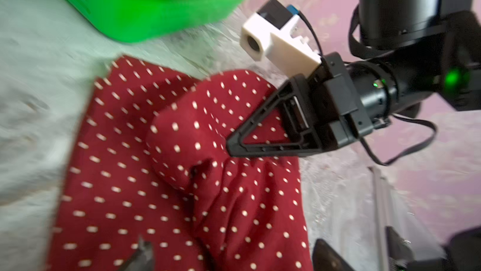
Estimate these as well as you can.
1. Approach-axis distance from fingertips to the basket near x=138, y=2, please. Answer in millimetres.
Approx. 149 millimetres.
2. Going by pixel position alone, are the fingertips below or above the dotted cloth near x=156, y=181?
Below.
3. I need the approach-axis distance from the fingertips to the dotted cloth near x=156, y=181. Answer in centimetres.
Approx. 6.9 centimetres.
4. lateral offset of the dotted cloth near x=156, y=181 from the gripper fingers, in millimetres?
64 millimetres to the left.
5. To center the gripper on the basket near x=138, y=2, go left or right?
Left.
